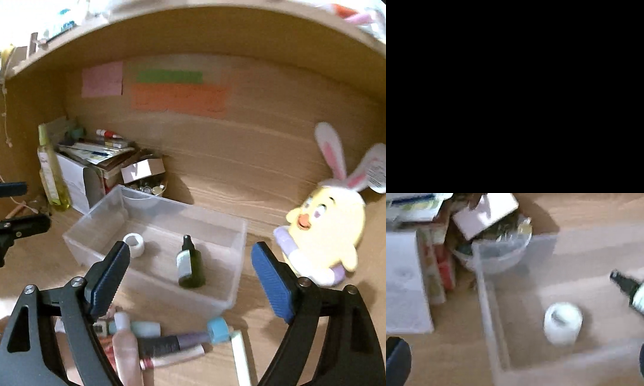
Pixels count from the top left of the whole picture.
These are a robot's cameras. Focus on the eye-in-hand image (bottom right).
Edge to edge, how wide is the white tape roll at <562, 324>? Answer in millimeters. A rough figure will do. Looks like 39 mm.
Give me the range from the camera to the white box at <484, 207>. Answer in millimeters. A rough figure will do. 322 mm or so.
